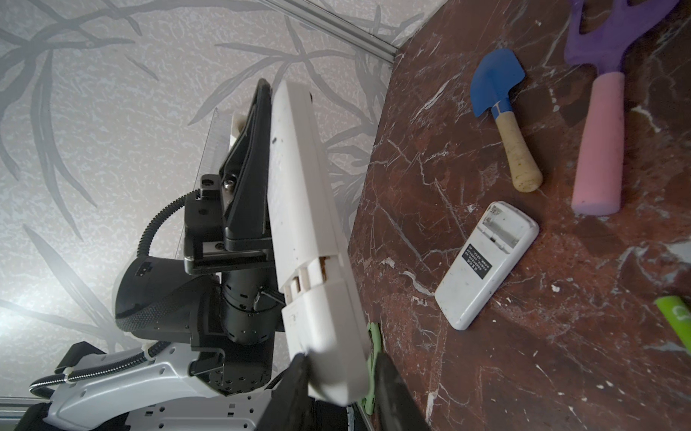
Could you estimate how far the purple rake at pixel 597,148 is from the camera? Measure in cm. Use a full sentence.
The depth of the purple rake at pixel 597,148 is 20 cm.

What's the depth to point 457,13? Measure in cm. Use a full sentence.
The estimated depth of point 457,13 from the camera is 45 cm.

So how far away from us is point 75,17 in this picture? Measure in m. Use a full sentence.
From the lens, point 75,17 is about 0.52 m away.

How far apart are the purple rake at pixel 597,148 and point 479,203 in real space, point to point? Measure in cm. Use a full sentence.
Measured point to point, the purple rake at pixel 597,148 and point 479,203 are 12 cm apart.

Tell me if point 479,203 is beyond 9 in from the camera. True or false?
true

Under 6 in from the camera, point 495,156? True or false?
false

